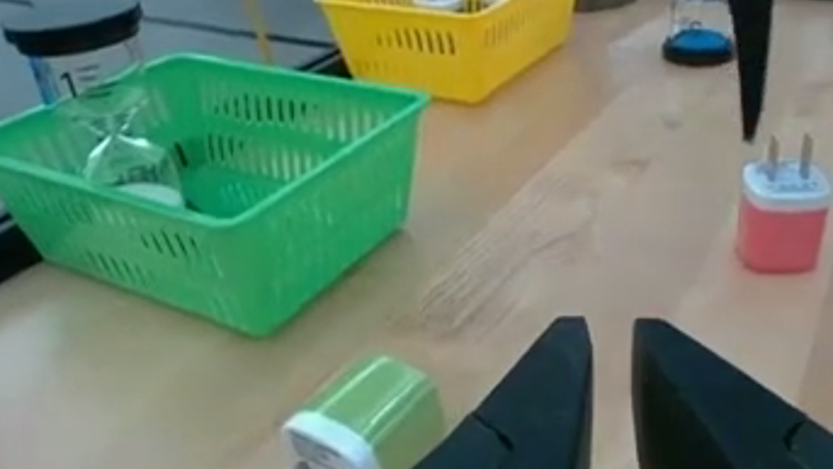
offset to the pale green plug block at <358, 424>, gripper frame: Left 2.1 inches, down 2.5 inches, forward 2.8 inches
